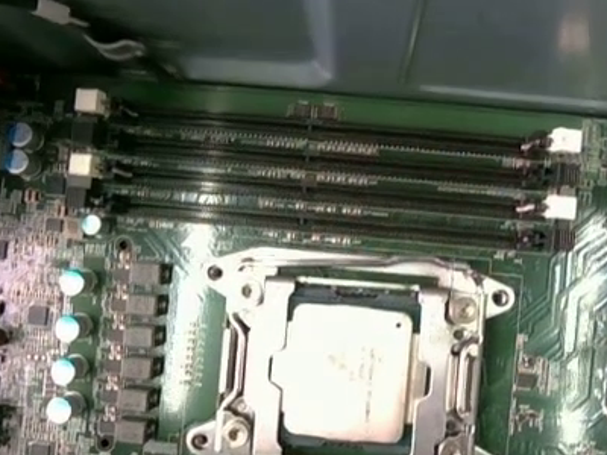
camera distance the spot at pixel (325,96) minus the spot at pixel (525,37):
55 mm.
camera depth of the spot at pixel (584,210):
193 mm.
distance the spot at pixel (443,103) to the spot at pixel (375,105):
23 mm.
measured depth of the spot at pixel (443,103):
200 mm.
